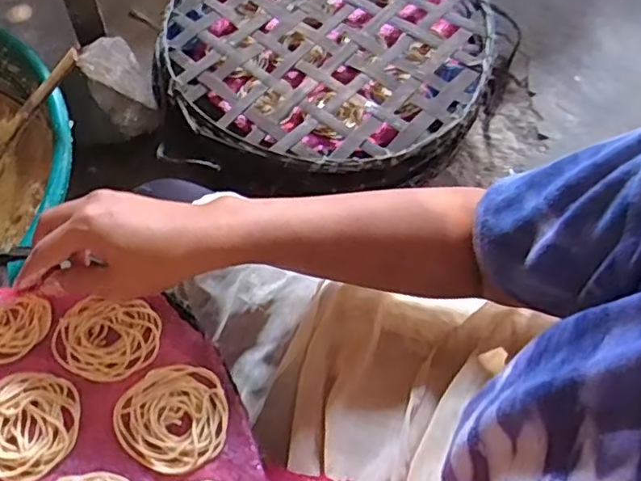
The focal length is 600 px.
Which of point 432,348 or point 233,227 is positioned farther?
point 432,348

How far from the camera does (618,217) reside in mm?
321

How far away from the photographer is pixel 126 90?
0.719 metres

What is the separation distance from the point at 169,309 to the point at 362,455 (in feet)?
0.573

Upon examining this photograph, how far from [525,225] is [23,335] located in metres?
0.360

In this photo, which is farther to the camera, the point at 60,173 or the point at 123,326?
the point at 60,173

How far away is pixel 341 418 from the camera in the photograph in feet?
1.528

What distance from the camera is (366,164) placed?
66.8 centimetres

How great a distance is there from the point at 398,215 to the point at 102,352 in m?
0.240

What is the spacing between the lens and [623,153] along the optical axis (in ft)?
1.100

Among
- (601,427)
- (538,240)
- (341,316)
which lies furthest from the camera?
(341,316)

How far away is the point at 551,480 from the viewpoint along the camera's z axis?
0.325 meters

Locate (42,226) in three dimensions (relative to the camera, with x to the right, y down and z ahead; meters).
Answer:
(-0.201, -0.009, 0.409)

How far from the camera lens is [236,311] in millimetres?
505

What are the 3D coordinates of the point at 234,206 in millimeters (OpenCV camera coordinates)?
(-62, -25, 422)

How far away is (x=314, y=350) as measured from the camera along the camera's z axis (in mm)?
484

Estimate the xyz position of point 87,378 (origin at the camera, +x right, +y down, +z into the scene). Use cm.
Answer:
(-17.0, 10.0, 42.8)

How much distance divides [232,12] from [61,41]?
0.351 metres

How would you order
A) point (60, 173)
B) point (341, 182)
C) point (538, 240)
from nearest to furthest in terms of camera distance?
point (538, 240) < point (60, 173) < point (341, 182)

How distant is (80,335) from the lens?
43.7 centimetres

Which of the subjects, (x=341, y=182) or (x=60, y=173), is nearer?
(x=60, y=173)

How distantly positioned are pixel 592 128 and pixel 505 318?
51.6 cm
